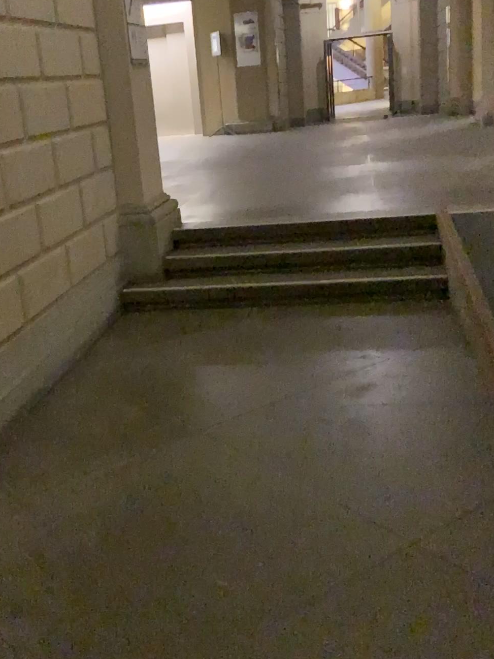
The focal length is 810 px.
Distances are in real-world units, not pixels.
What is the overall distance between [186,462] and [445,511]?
3.23 ft

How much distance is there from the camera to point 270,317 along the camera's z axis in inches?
190

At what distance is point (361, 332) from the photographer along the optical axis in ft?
14.6

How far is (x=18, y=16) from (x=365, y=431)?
250 centimetres

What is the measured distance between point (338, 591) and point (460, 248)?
2.75 meters

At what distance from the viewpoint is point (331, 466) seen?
301 cm

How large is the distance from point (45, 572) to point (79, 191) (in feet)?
8.58

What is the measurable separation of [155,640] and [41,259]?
2307 mm

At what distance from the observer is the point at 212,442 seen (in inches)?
129

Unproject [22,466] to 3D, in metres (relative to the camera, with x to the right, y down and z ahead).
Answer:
(-0.89, 0.54, 3.18)

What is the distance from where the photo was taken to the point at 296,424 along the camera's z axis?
3.39m

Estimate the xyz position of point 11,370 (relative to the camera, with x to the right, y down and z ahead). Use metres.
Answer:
(-1.05, 0.18, 3.58)

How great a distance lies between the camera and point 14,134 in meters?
3.67

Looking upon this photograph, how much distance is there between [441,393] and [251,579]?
1.54m

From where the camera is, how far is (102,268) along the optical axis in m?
4.91

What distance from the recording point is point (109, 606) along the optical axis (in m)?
2.28

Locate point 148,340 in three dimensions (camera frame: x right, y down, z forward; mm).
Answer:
(-562, 60, 4581)

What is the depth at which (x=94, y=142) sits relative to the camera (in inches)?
192
